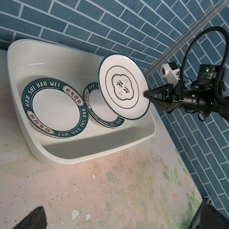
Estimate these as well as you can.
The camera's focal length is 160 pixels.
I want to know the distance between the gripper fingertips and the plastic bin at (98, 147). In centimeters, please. approx. 40.8 cm
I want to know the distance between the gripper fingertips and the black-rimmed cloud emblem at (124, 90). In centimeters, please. approx. 35.1 cm
